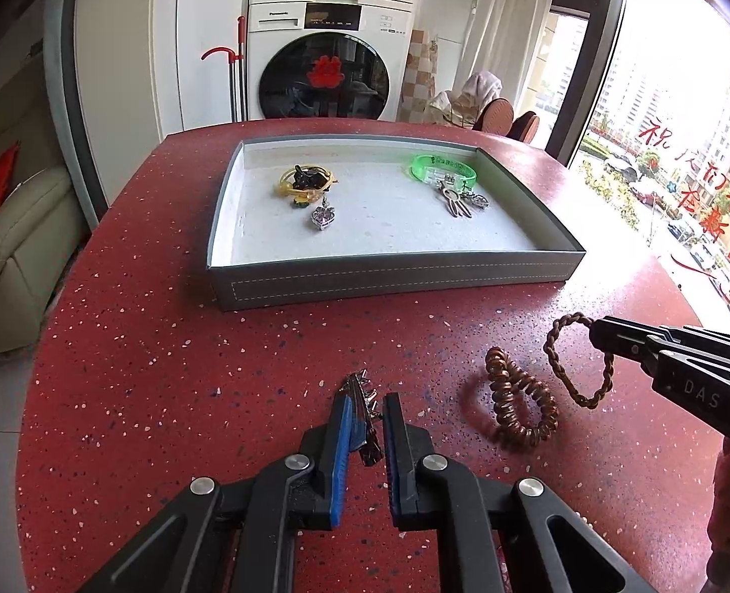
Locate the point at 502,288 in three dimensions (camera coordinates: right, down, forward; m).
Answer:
(0.106, -0.008, 0.224)

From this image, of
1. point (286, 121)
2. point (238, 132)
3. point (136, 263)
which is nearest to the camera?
point (136, 263)

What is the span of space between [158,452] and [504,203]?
1.228 feet

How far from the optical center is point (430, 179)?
311 millimetres

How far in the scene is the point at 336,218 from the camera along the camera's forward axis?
0.25 metres

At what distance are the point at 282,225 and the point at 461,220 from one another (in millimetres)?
159

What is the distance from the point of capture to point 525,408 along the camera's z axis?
0.16 meters

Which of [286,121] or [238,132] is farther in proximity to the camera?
[286,121]

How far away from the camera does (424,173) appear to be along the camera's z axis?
31.2 centimetres

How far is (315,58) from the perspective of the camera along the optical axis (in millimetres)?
873

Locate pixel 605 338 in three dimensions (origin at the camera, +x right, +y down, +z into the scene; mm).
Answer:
(144, 22, 144)

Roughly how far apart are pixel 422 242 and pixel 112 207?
0.34m

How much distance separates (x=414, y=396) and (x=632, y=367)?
0.20 meters

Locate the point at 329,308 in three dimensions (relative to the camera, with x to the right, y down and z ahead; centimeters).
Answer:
(-2.2, 0.7, 19.1)

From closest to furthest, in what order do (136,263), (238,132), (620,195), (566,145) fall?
(136,263)
(238,132)
(566,145)
(620,195)

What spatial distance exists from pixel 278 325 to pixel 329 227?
9.7cm

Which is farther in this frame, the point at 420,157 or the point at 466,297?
the point at 420,157

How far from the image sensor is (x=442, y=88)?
1.16 metres

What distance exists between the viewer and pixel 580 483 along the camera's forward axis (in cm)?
12.4

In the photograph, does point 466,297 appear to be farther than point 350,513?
Yes

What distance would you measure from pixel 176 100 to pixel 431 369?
1247 mm

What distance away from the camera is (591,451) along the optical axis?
13.8 centimetres

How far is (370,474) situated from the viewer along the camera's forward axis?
127mm
